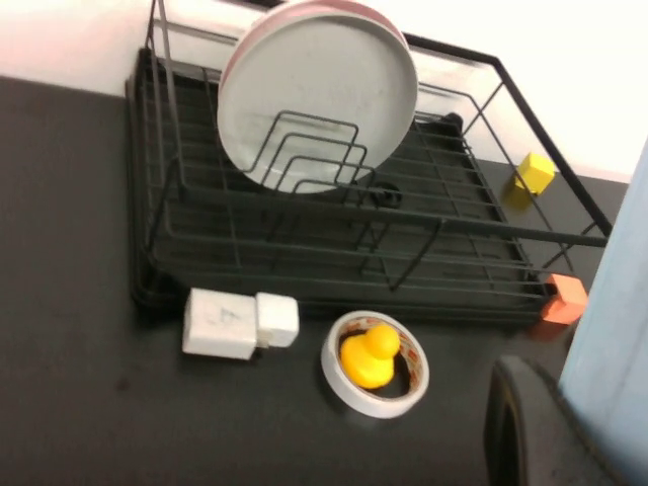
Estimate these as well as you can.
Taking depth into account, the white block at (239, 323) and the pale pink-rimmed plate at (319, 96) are 24.5 cm apart.
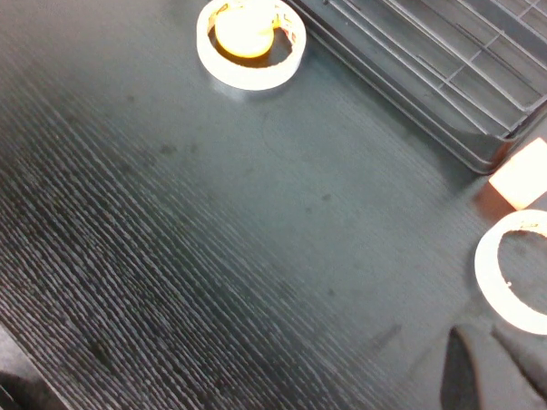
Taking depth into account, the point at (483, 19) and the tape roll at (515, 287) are 25.5 cm apart.
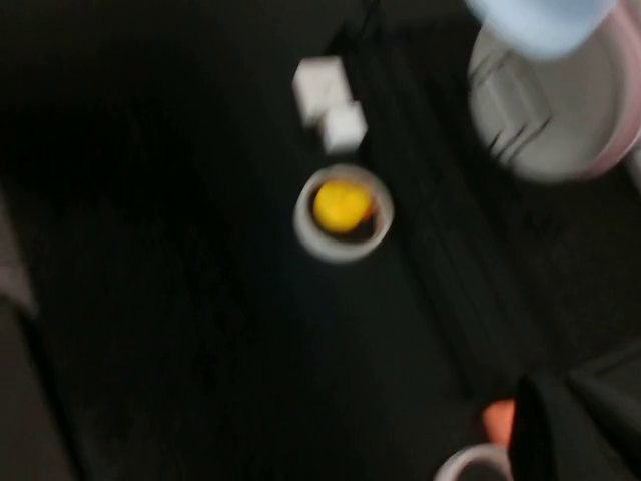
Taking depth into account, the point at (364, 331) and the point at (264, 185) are 17.1 cm apart.
